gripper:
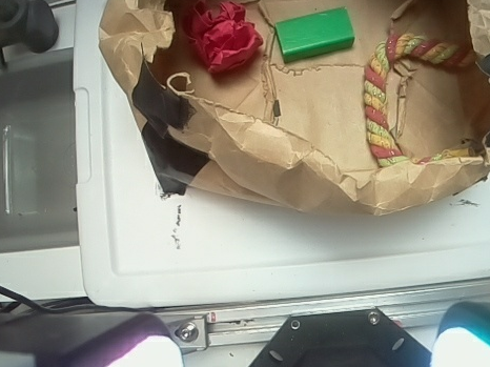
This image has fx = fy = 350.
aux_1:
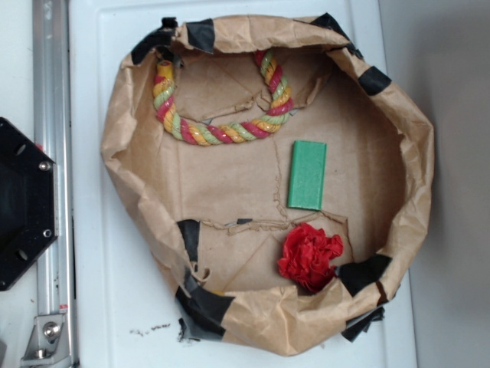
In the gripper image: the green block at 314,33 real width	3.5 cm
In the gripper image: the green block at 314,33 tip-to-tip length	6.2 cm
